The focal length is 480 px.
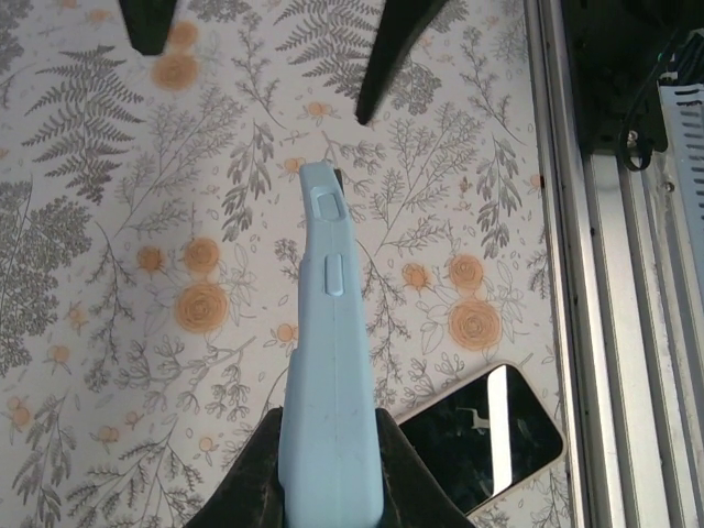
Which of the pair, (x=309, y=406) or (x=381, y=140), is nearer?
(x=309, y=406)

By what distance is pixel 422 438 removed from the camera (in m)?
0.321

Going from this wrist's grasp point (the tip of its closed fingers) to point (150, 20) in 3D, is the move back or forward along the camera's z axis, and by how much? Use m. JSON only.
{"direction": "forward", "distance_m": 0.084}

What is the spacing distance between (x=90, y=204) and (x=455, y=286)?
29.3cm

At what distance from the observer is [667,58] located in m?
0.390

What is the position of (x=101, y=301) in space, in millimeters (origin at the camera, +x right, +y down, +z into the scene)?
(-186, 28, 341)

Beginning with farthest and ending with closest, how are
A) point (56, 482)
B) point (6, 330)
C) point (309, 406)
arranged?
1. point (6, 330)
2. point (56, 482)
3. point (309, 406)

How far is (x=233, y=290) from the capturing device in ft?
1.157

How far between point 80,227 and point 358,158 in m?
0.228

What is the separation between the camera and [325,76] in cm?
41.8

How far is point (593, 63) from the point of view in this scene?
1.376 feet

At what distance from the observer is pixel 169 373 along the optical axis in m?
0.330

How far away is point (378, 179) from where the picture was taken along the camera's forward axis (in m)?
0.392

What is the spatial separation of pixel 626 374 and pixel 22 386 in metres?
0.433

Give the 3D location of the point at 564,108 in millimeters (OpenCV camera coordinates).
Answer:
(185, -136, 427)

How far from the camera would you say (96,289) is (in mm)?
343

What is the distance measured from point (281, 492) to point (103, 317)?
0.323 m

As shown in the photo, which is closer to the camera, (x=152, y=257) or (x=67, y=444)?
(x=67, y=444)

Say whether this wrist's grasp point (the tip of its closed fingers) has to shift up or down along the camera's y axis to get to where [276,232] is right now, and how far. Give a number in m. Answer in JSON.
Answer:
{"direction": "up", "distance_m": 0.059}

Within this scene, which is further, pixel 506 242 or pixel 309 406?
pixel 506 242

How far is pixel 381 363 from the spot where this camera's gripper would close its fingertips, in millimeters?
256

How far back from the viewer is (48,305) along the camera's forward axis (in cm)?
33.6

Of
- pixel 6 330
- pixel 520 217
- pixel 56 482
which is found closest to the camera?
pixel 56 482

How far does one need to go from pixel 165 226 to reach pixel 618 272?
13.98 inches

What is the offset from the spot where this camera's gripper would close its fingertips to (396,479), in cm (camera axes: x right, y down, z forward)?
(1.1, -0.6, -3.1)

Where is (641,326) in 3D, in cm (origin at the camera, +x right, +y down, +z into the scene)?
(21.9, 4.7, 37.5)

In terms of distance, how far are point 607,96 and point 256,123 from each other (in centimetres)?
29.9
